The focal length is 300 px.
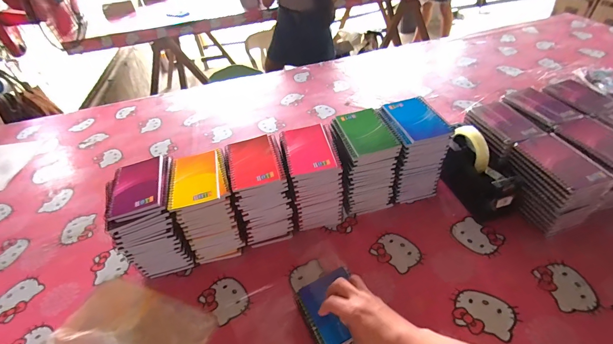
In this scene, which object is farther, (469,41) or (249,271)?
(469,41)

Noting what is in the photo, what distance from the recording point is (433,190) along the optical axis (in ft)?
2.086

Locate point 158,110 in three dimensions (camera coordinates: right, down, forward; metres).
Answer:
(-0.509, -0.212, 1.038)

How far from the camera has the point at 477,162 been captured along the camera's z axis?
1.906 feet

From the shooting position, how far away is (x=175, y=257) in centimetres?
55.1

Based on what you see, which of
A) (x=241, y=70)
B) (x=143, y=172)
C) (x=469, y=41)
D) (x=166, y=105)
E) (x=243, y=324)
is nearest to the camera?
(x=243, y=324)

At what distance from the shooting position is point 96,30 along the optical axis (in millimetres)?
2001

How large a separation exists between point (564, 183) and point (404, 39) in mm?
2436

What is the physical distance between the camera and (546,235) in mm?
541

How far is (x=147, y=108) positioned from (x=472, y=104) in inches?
41.42

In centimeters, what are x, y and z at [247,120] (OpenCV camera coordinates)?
(-18.4, -16.0, 94.0)

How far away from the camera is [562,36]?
120.3cm

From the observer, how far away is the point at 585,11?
6.410ft

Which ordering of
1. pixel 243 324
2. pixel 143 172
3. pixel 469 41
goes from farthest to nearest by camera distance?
1. pixel 469 41
2. pixel 143 172
3. pixel 243 324

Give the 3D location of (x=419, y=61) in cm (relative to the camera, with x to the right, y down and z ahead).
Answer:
(42.2, -41.3, 112.5)

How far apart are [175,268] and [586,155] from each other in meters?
0.772

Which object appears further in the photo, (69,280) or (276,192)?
(69,280)

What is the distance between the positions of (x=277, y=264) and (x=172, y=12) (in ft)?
7.681

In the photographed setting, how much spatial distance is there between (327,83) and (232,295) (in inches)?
30.94

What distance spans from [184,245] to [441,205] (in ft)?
1.673

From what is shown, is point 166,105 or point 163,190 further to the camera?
point 166,105

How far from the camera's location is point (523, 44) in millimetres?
1114

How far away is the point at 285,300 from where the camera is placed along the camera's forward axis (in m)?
0.518
